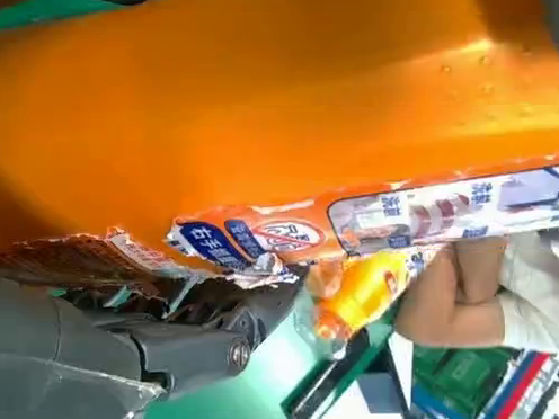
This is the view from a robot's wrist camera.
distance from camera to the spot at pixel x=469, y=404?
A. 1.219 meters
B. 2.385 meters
B

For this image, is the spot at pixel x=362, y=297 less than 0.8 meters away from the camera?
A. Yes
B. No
A

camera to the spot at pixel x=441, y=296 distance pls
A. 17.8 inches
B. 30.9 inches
B

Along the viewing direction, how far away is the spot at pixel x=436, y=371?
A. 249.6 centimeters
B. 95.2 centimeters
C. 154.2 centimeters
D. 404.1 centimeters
A

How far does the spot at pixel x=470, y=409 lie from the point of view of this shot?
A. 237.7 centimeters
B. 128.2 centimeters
A

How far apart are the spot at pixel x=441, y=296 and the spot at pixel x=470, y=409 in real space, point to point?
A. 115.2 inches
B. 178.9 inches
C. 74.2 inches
C

